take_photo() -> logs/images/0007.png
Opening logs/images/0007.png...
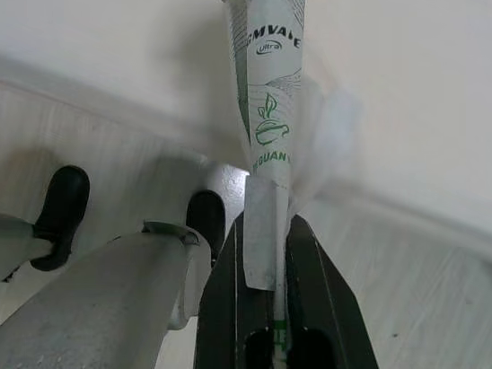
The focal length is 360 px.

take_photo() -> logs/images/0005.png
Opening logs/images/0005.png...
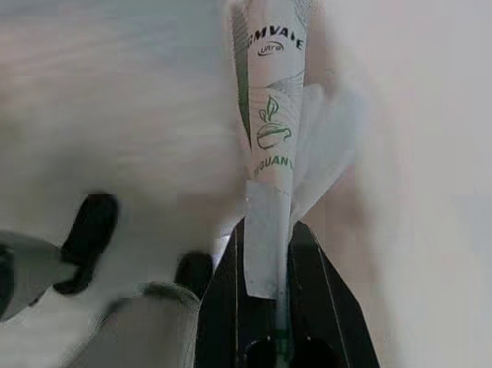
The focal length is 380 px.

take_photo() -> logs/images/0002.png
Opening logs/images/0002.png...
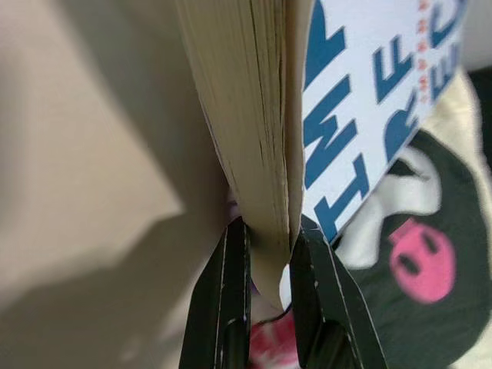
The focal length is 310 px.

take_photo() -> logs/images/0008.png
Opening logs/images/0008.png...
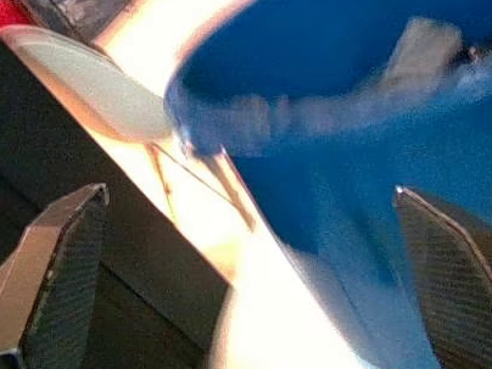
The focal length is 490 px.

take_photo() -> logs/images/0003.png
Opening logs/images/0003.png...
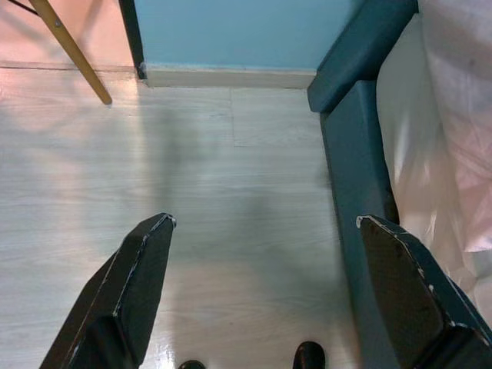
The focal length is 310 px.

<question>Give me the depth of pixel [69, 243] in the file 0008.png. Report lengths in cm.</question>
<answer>8.6 centimetres</answer>
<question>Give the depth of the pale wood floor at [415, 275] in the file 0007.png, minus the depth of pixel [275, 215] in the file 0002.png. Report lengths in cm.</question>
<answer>64.6 centimetres</answer>
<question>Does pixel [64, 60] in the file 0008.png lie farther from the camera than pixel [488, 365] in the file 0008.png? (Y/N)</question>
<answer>Y</answer>
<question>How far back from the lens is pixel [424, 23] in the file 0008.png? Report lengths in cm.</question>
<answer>45.7 centimetres</answer>
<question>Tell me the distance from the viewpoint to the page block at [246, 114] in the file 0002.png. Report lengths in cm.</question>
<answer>6.6 centimetres</answer>
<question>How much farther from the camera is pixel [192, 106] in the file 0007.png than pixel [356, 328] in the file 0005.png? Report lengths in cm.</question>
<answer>9.3 centimetres</answer>
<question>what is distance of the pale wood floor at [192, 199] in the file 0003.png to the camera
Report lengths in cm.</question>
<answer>75.5 centimetres</answer>
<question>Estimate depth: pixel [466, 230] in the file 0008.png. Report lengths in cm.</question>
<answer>9.1 centimetres</answer>
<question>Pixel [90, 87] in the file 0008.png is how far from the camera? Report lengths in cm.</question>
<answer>83.3 centimetres</answer>
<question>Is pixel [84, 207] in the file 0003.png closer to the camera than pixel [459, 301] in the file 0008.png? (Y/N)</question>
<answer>N</answer>
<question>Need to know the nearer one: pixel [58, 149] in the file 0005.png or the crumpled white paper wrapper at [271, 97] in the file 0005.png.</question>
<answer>the crumpled white paper wrapper at [271, 97] in the file 0005.png</answer>
